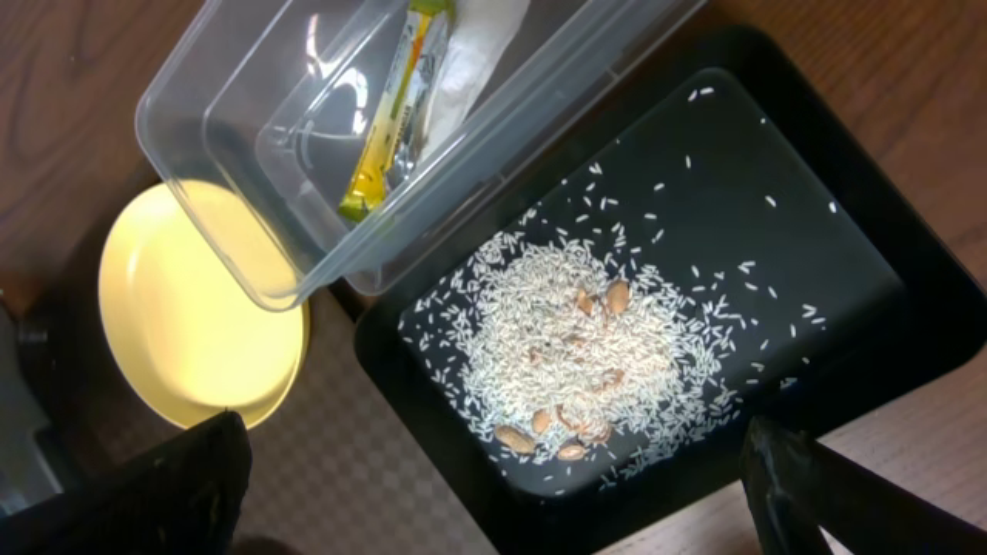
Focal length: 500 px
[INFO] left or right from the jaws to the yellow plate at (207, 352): Left
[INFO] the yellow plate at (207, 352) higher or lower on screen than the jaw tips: Higher
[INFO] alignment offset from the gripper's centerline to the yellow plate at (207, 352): Left 21.7 centimeters, then down 14.0 centimeters
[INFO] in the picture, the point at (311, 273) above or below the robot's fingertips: Above
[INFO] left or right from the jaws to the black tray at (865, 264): Right
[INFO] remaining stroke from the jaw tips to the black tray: 16.0 centimeters
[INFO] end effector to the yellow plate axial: 24.9 centimeters
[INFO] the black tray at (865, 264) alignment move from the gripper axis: Right 18.9 centimeters, then down 2.8 centimeters
